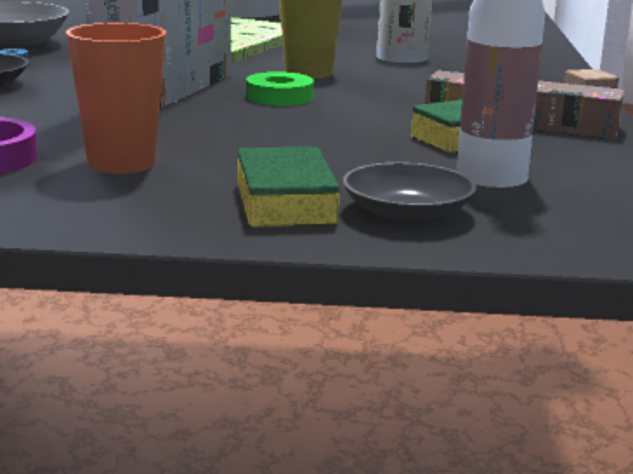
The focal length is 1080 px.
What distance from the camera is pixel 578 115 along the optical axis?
3.372 ft

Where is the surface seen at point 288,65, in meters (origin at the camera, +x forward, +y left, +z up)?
(1.229, 0.032, 0.196)

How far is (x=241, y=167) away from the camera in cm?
82.2

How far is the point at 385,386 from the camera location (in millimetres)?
1955

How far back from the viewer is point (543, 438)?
180.5 cm

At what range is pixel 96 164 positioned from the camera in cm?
88.5

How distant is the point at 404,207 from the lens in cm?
76.5

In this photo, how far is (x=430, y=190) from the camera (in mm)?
842

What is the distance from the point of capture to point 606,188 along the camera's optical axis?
34.88 inches

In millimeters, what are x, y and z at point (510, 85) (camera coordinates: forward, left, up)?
(850, -154, 119)

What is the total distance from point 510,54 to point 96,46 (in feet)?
1.058

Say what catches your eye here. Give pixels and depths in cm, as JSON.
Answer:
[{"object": "sponge", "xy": [287, 186], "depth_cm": 77.0}]
